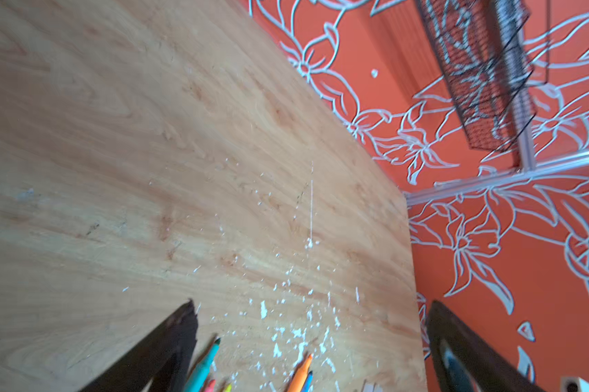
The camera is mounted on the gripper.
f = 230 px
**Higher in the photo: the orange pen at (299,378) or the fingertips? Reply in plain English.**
In the photo, the fingertips appear higher than the orange pen at (299,378).

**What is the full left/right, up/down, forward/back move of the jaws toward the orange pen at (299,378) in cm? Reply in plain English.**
Expressed in the hand's own frame, the displacement to the orange pen at (299,378) is 1.1 cm to the left, 28.5 cm down and 11.2 cm forward.

